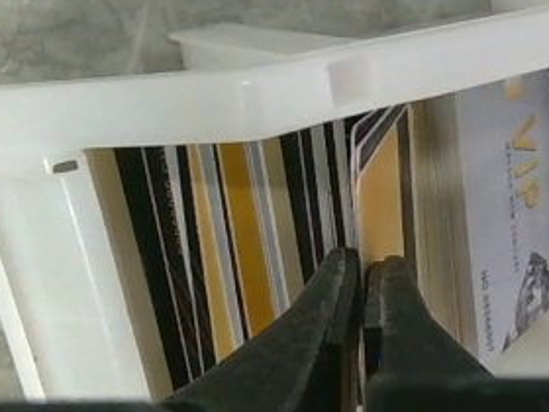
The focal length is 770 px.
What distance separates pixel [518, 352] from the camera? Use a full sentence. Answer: The estimated depth of pixel [518, 352] from the camera is 215 mm.
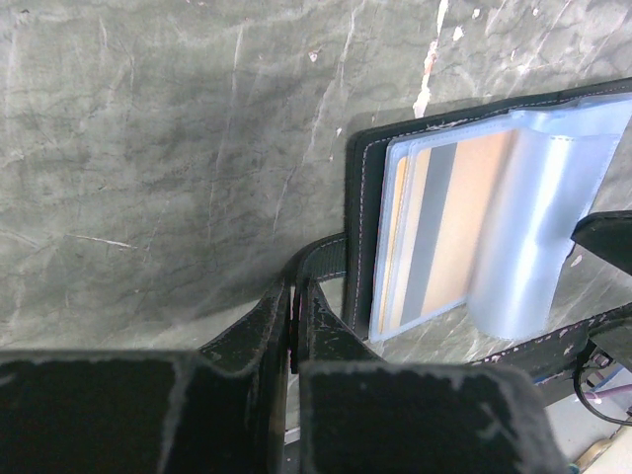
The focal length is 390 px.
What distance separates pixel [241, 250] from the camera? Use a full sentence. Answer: The estimated depth of pixel [241, 250] from the camera is 135 mm.
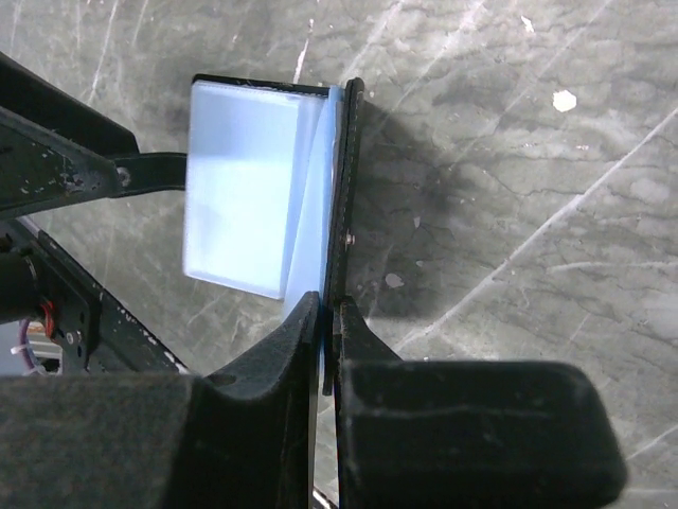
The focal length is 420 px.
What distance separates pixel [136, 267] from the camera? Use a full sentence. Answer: The estimated depth of pixel [136, 267] from the camera is 304 mm.
